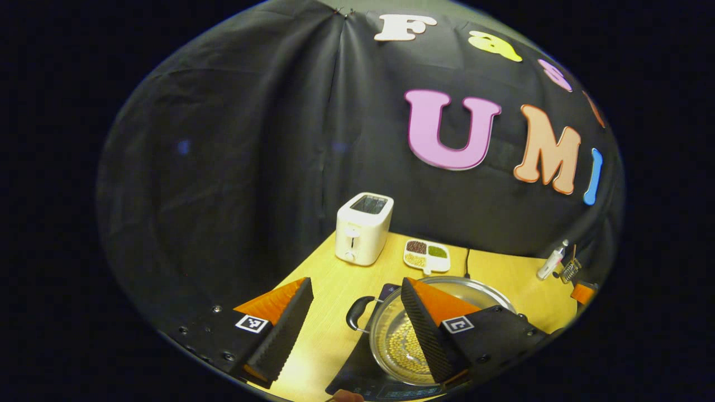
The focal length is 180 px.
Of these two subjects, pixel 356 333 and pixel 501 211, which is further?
pixel 501 211

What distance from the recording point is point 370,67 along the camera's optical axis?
47.5 centimetres

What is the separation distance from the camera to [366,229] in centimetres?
41.5

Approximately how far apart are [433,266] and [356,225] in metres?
0.28

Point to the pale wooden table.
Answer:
(318, 279)

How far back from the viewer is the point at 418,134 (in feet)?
1.67

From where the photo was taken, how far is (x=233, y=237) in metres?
0.40

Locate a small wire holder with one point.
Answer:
(570,271)

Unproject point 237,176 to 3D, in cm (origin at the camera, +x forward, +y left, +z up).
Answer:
(37.5, 30.2, 7.6)

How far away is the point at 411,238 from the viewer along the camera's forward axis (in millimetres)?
621

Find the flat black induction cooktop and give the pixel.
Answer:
(357,374)

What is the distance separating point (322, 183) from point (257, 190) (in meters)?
0.29

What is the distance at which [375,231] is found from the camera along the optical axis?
42.1 cm

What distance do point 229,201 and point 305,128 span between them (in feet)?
1.20

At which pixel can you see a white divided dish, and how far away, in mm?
(427, 255), 513 mm

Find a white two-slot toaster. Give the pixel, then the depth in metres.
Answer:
[363, 228], 0.416 metres

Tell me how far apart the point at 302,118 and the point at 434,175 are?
0.49 meters

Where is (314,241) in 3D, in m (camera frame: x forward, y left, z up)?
(0.739, 0.183, -0.188)

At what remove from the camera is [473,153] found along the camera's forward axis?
45.4cm

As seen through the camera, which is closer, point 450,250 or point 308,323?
point 308,323

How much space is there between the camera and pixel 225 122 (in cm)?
29.6

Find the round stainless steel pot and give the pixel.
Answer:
(391, 340)

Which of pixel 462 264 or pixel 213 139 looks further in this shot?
pixel 462 264
